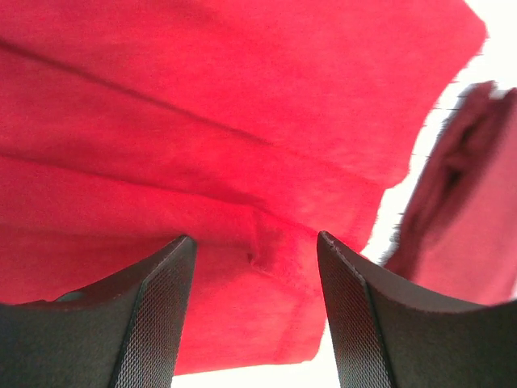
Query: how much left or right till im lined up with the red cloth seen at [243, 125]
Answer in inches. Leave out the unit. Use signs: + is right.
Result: -0.2
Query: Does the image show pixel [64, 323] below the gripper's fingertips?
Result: yes
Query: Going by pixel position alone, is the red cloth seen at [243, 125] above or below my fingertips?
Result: above
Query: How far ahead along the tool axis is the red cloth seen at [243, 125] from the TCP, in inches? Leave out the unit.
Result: 1.3
